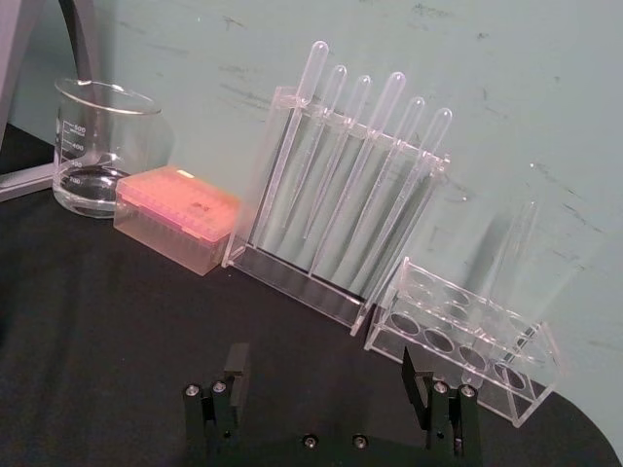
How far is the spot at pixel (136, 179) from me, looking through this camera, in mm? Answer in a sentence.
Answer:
Along the camera's viewing axis, the spot at pixel (136, 179) is 385 mm out.
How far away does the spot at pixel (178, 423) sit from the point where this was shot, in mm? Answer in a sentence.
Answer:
The spot at pixel (178, 423) appears at a camera distance of 242 mm.
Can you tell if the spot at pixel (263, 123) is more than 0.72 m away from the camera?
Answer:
No
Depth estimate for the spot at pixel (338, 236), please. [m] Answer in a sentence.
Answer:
From the viewpoint of this photo, the spot at pixel (338, 236) is 0.425 m away.
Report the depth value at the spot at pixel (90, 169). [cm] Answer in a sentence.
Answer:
The range from the camera to the spot at pixel (90, 169) is 36.9 cm.
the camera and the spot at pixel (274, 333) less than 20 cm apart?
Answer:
No
